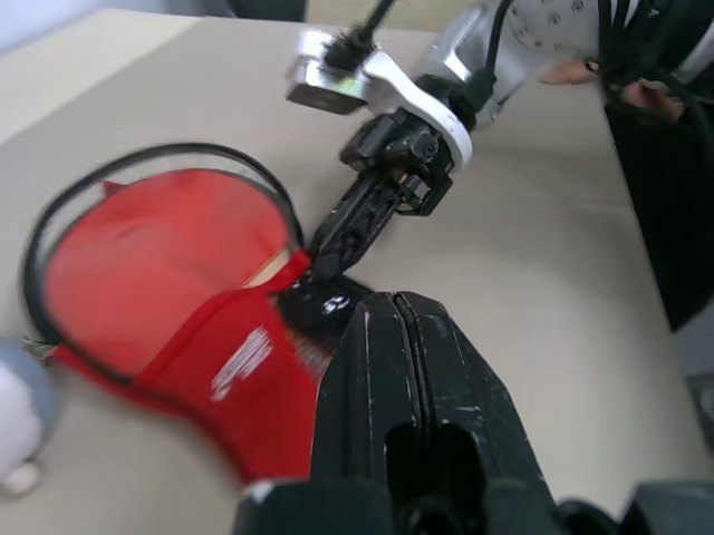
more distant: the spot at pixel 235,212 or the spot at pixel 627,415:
The spot at pixel 235,212.
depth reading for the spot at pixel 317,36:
216 mm.
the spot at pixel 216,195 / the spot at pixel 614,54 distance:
260 mm.
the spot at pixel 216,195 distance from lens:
314 mm.
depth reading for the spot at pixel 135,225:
297 mm.
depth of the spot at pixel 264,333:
234 mm.
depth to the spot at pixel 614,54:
237 mm.
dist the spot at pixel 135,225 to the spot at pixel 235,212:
68 mm.
